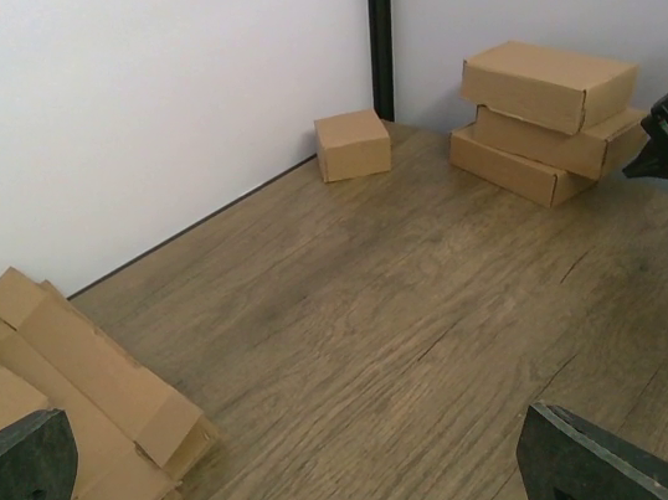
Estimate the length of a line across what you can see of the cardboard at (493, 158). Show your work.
True size ~ 18.8 cm
Edge pixels: (450, 139), (572, 195)
Size in pixels = sqrt((572 - 450)**2 + (195 - 139)**2) = 134 px
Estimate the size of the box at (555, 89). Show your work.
True size ~ 20.0 cm
Edge pixels: (463, 71), (627, 104)
Size in pixels = sqrt((627 - 463)**2 + (104 - 71)**2) = 167 px
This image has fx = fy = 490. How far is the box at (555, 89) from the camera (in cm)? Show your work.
Distance = focal length * true size / size in pixels = 490 * 20.0 / 167 = 58.7 cm
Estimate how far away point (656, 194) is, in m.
0.616
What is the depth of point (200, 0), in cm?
64.5
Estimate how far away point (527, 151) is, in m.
0.635
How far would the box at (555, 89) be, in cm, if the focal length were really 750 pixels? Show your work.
Distance = focal length * true size / size in pixels = 750 * 20.0 / 167 = 89.8 cm
